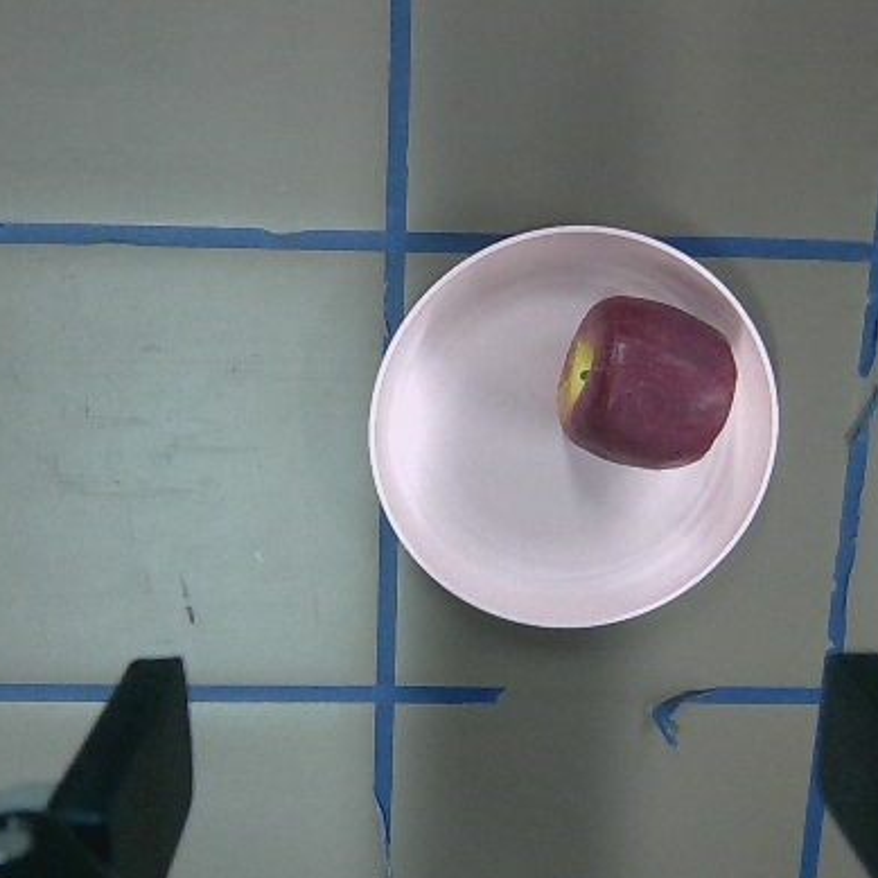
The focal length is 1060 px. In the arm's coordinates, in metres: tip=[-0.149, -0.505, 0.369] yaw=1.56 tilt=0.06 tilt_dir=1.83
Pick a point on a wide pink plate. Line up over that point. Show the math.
Wide pink plate: at (551, 536)
Where the gripper would land: (428, 363)
Offset right in the image ≈ 0.062 m
Offset up in the image ≈ -0.090 m
Image right, in the arm's axes = (cos(yaw), sin(yaw)) = (cos(1.56), sin(1.56)) = (0.011, 1.000)
Image up, in the arm's axes = (-sin(yaw), cos(yaw)) = (-1.000, 0.011)
Move = offset right × image right + offset up × image up = 0.062 × (0.011, 1.000) + (-0.090) × (-1.000, 0.011) = (0.091, 0.061) m
Target = tip + move = (-0.149, -0.505) + (0.091, 0.061) = (-0.058, -0.444) m
Distance to move = √(0.091² + 0.061²) = 0.110 m
Already lined up (within 0.02 m)? 0.110 ≥ 0.02, so no
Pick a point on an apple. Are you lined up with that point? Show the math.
Apple: at (646, 382)
Where the gripper would land: (428, 363)
Offset right in the image ≈ 0.090 m
Offset up in the image ≈ 0.000 m
Image right, in the arm's axes = (cos(yaw), sin(yaw)) = (cos(1.56), sin(1.56)) = (0.011, 1.000)
Image up, in the arm's axes = (-sin(yaw), cos(yaw)) = (-1.000, 0.011)
Move = offset right × image right + offset up × image up = 0.090 × (0.011, 1.000) + 0.000 × (-1.000, 0.011) = (0.001, 0.090) m
Target = tip + move = (-0.149, -0.505) + (0.001, 0.090) = (-0.148, -0.415) m
Distance to move = √(0.001² + 0.090²) = 0.090 m
Lined up (within 0.02 m)? 0.090 ≥ 0.02, so no
